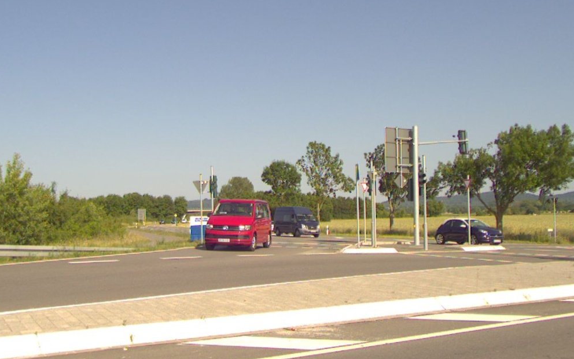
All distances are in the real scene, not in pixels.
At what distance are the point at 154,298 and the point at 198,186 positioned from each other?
62.3ft

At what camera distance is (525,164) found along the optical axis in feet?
187

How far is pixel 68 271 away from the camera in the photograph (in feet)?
38.6

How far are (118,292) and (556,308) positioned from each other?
6635mm

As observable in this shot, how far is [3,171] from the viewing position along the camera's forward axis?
31940mm

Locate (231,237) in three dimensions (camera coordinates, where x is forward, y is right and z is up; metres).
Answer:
(21.22, -2.10, -2.08)

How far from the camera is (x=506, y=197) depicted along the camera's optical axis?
5315cm

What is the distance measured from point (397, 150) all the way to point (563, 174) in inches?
940

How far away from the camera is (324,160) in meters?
77.1

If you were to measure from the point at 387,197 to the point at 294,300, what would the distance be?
194 ft

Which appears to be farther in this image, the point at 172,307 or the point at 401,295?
the point at 401,295

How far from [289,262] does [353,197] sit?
8748 millimetres

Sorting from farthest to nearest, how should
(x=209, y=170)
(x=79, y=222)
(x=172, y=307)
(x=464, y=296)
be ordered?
(x=79, y=222) → (x=209, y=170) → (x=464, y=296) → (x=172, y=307)

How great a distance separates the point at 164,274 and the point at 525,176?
43569 mm

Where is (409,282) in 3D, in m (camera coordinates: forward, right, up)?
(10.22, 2.10, -1.74)

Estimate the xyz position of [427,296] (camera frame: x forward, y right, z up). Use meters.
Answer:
(8.99, 2.10, -1.72)

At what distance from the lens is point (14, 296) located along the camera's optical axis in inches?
329

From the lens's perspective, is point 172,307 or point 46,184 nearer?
point 172,307

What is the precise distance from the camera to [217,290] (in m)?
8.61

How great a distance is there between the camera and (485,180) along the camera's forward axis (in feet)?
181

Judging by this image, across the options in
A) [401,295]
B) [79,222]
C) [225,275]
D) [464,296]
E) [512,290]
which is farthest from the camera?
[79,222]

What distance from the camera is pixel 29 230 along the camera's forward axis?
3206cm

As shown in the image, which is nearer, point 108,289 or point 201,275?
point 108,289
